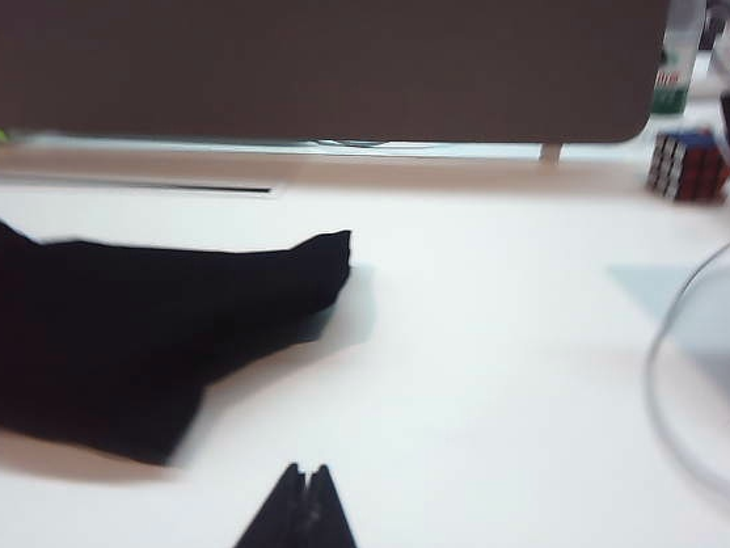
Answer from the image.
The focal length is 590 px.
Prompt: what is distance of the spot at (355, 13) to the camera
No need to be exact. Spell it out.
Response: twenty-six inches

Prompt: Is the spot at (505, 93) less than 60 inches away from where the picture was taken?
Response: yes

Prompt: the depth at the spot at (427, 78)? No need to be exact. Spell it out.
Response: twenty-seven inches

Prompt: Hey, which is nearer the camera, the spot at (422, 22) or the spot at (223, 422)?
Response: the spot at (223, 422)

